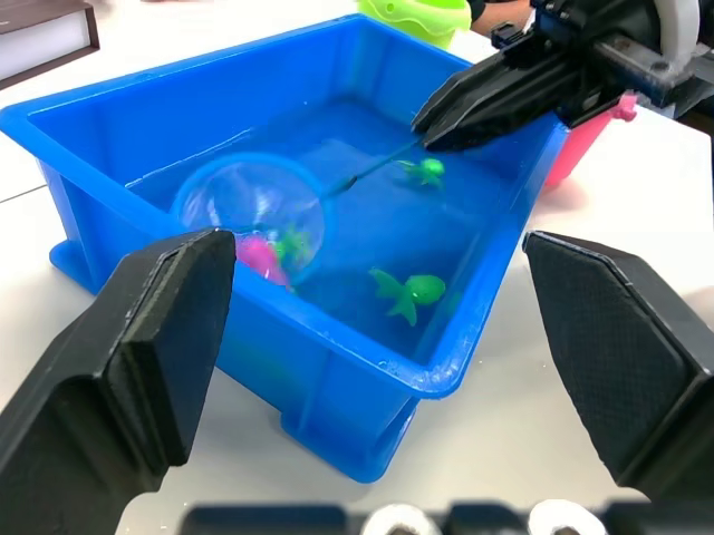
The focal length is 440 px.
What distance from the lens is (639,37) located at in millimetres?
171

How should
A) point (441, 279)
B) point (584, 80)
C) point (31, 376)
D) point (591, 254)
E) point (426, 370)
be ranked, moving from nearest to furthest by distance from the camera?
point (31, 376) → point (591, 254) → point (426, 370) → point (584, 80) → point (441, 279)

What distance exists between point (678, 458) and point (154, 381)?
0.242ft

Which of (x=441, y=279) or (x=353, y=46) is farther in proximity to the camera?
(x=353, y=46)

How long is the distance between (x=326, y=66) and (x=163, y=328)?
0.335 metres

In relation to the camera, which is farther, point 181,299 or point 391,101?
point 391,101

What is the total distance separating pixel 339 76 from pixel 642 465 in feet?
1.175

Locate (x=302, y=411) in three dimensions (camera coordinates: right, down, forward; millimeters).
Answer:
(-22, 61, 183)

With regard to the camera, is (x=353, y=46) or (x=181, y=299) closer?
(x=181, y=299)

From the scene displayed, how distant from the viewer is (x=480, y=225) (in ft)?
0.992

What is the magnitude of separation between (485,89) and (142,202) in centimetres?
14.2

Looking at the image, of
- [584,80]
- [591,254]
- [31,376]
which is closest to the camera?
[31,376]

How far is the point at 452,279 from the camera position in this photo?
0.825 feet

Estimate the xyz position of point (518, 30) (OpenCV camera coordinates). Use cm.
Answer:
(7.3, -10.5, 19.3)

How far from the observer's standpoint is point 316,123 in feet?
1.177

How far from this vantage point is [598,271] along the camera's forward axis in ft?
0.236

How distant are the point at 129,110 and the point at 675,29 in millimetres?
233

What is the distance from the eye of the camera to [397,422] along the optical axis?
0.603 ft

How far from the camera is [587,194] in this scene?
0.388m

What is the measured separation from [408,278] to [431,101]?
0.095m

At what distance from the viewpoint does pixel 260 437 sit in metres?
0.187

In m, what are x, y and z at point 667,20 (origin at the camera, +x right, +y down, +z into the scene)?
(0.121, -0.095, 0.167)

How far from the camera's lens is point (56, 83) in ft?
1.128
